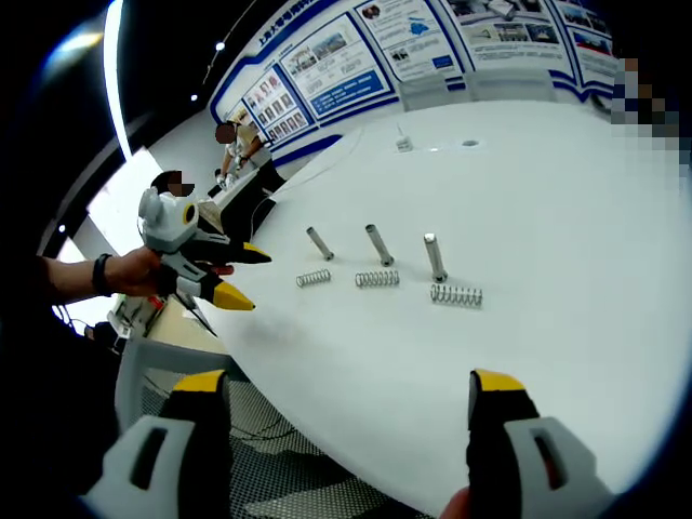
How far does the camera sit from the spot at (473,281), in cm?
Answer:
20.7
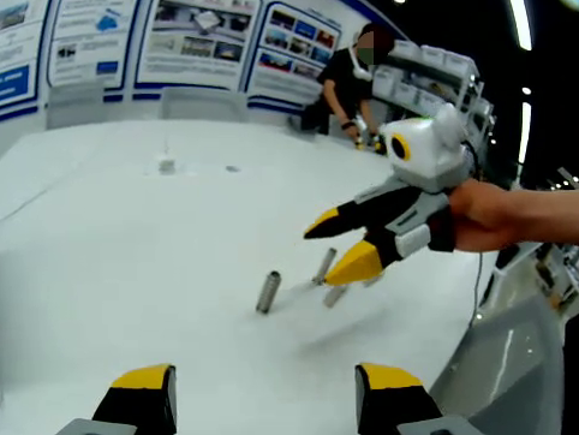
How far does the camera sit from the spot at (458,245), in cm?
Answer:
23.2
